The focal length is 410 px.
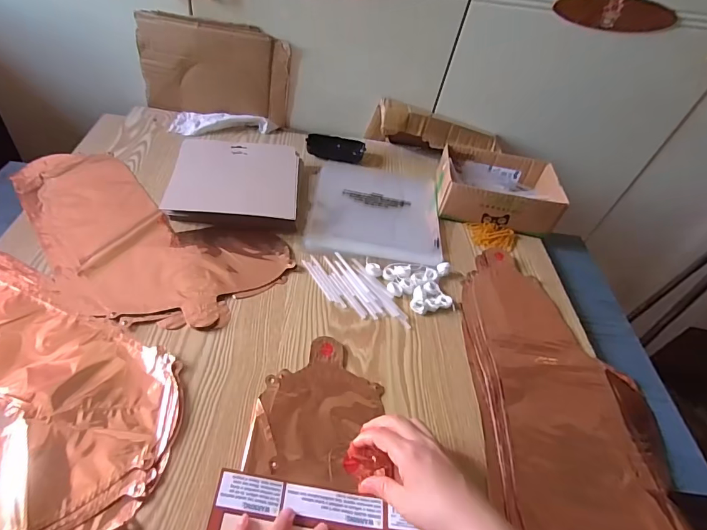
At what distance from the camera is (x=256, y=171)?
25.85 inches

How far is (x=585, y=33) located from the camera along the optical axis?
80.0cm

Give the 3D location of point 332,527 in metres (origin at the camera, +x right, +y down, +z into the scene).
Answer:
(-0.022, 0.233, 0.378)

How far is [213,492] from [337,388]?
0.160 meters

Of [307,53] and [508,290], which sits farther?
[307,53]

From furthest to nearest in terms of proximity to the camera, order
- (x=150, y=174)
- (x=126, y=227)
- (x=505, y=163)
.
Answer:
(x=505, y=163) > (x=150, y=174) > (x=126, y=227)

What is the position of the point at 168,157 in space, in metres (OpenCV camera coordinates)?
(-0.334, -0.194, 0.694)

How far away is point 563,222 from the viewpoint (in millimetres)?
1046

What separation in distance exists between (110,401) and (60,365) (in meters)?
0.075

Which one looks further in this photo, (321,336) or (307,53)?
(307,53)

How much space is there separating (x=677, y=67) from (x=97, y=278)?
3.392 feet

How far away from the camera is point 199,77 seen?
74.5 centimetres

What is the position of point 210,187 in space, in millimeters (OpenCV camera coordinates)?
(-229, -123, 622)

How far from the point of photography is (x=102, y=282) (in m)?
0.499

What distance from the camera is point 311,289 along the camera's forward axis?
55.6 cm

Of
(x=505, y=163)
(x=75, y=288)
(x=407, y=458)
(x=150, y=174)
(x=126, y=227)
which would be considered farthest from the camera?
(x=505, y=163)

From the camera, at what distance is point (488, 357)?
0.533 metres

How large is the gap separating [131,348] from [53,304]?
124mm

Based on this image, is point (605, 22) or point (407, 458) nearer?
point (407, 458)

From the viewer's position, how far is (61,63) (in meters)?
0.908

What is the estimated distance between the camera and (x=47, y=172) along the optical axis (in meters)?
0.617

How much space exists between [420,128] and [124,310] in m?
0.603

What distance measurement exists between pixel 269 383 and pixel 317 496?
0.121m
